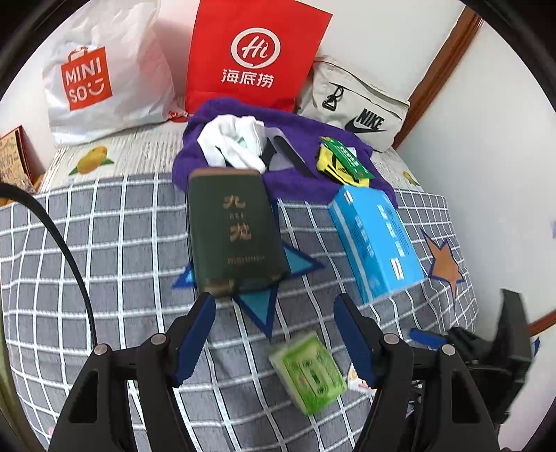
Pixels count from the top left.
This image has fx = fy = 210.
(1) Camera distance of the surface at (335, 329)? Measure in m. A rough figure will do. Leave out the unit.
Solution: 0.22
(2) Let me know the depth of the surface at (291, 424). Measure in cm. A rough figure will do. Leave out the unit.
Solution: 16
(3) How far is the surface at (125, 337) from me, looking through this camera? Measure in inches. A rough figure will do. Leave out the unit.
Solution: 6
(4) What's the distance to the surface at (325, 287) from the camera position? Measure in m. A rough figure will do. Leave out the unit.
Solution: 0.25
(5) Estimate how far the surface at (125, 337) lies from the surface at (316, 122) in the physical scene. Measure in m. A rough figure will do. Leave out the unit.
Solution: 0.49
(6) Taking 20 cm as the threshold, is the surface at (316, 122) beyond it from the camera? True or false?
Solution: true
